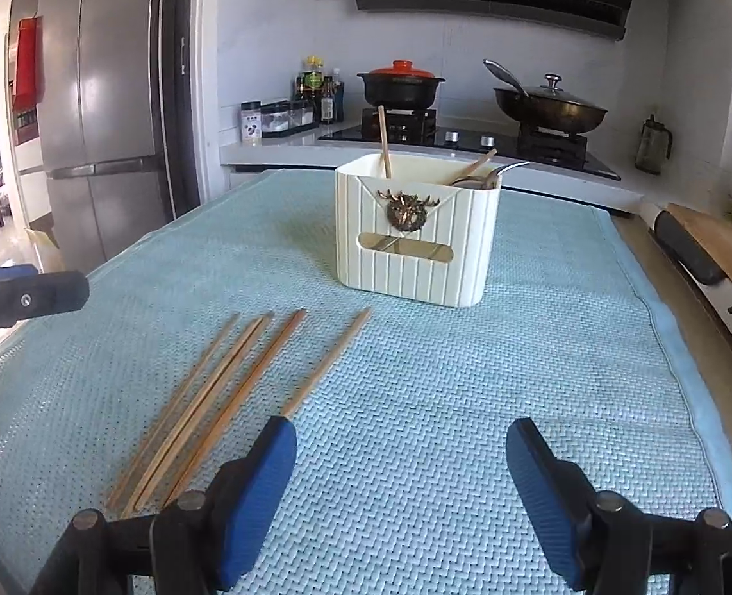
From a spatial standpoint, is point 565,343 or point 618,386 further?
point 565,343

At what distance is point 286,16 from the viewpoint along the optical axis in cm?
103.8

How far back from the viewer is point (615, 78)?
3.220 ft

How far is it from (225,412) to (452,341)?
20.0cm

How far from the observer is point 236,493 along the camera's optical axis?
0.076m

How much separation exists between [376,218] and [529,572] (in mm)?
321

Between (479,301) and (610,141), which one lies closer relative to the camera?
(479,301)

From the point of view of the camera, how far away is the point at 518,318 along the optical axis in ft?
1.242

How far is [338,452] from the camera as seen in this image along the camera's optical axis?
247 millimetres

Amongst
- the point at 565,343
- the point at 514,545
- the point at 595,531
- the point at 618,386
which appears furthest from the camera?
the point at 565,343

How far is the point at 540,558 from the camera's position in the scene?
6.73 inches

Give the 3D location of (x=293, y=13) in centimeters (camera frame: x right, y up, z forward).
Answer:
(-26.6, 96.6, 107.0)

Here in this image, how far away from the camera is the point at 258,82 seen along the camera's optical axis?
3.369ft

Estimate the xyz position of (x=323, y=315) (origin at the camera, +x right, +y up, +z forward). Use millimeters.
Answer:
(-41, -17, 381)

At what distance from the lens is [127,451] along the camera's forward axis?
0.233 meters

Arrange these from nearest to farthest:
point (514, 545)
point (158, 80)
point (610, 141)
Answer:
point (514, 545) < point (158, 80) < point (610, 141)

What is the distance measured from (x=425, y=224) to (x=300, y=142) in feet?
2.270

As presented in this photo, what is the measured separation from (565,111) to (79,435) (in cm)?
107.3

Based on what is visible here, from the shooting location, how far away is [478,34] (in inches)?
42.50

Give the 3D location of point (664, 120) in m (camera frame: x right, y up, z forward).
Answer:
(0.950, 0.600, 0.912)

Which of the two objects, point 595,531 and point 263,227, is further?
point 263,227

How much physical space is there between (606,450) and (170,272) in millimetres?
514

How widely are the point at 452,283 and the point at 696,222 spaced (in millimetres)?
476
